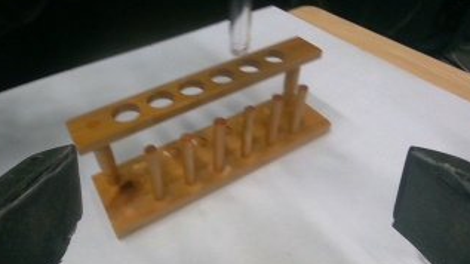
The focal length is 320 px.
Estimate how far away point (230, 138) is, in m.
0.33
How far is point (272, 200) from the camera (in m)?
0.29
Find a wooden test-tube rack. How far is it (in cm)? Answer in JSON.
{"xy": [146, 187], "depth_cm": 28.7}
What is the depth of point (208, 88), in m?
0.27
